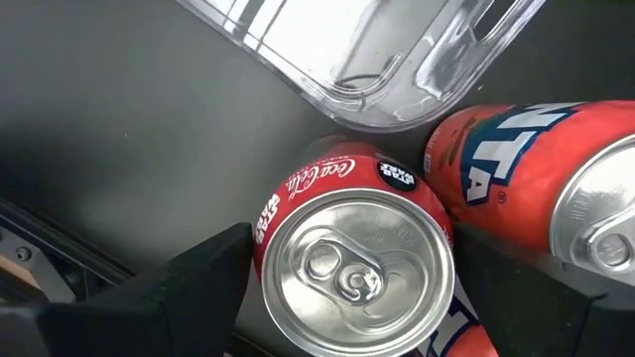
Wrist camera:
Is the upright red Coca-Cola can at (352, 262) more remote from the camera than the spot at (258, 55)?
no
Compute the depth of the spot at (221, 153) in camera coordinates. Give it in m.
0.213 m
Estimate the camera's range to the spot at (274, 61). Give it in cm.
19.7 cm
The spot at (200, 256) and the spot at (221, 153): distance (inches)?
5.5 in
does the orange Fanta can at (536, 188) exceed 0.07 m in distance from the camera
yes
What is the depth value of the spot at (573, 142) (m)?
0.089 m
